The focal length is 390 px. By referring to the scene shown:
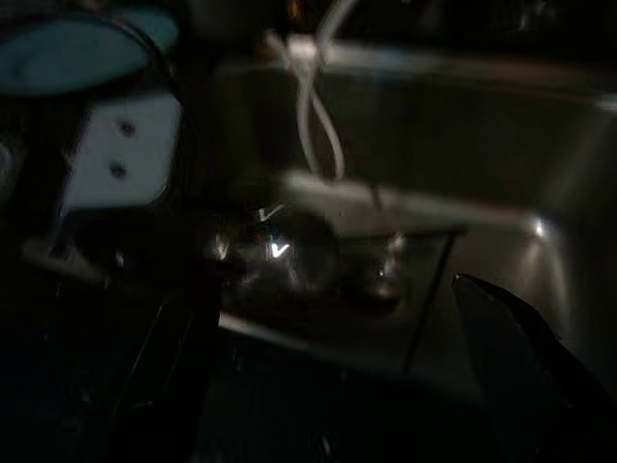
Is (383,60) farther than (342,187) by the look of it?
No

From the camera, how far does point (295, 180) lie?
0.57 metres

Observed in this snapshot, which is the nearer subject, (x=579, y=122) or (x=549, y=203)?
(x=579, y=122)

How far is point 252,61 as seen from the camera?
0.48 m

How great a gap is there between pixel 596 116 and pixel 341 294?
326mm

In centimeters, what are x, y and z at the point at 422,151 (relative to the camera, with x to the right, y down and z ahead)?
(14.2, -9.4, 48.6)

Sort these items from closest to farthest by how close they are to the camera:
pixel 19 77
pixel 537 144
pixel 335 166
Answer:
pixel 19 77, pixel 537 144, pixel 335 166

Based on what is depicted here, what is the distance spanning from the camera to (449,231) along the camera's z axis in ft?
1.68

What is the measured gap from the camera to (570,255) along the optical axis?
0.44m

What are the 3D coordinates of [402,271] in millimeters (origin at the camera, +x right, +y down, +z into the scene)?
(117, 56, 487)

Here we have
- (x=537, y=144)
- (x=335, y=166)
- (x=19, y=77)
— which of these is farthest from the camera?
(x=335, y=166)

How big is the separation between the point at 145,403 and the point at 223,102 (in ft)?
1.53

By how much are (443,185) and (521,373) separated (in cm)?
45.9

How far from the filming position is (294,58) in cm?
47.4

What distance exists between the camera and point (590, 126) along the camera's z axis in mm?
396

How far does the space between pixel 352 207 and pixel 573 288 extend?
0.28 metres

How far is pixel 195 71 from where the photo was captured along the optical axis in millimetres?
461

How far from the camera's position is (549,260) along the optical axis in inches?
17.73

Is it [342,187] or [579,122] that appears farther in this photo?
[342,187]

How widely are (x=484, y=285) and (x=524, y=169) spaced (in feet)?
1.38

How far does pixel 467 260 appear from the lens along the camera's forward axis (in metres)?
0.48

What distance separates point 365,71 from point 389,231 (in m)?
0.20

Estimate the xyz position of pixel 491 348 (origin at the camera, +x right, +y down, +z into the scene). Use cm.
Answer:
(4.2, 2.8, 8.9)
